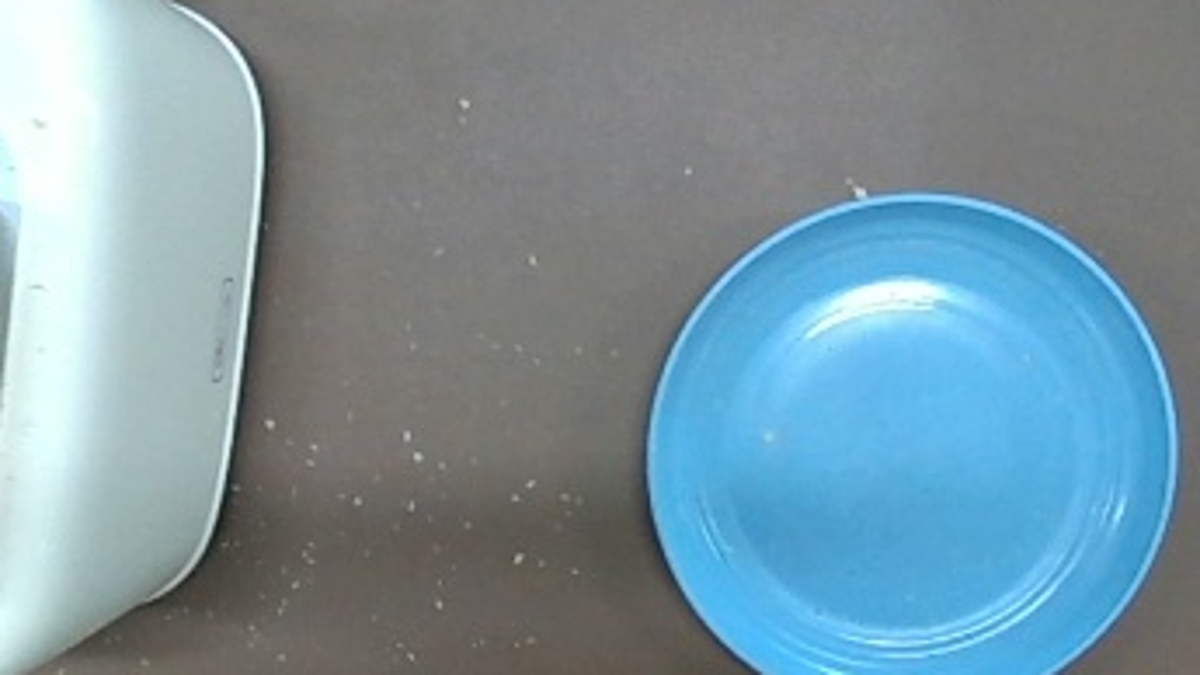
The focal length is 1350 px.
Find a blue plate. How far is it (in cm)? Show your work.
Pixel: (909, 454)
Edge pixels: (648, 455), (1177, 455)
Apparent size = 1177 - 648 = 529 px
Real size ≈ 19.9 cm
Distance = focal length * real size / apparent size = 1350 * 19.9 / 529 = 50.8 cm
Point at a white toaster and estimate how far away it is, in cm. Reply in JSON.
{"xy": [126, 259], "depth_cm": 38.2}
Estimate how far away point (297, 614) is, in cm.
53.8
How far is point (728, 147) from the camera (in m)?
0.519
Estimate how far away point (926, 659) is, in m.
0.526
